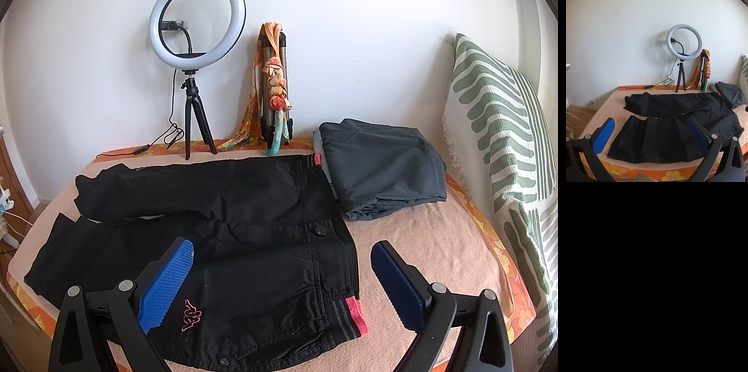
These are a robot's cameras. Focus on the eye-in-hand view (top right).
The scene depth at the point at (713,36) is 49.7 cm.
The direct distance between the point at (598,48) and the point at (713,36) works out to 100.0 cm.
Taking depth into account, the point at (634,147) and the point at (705,107) are 37.9 cm apart.
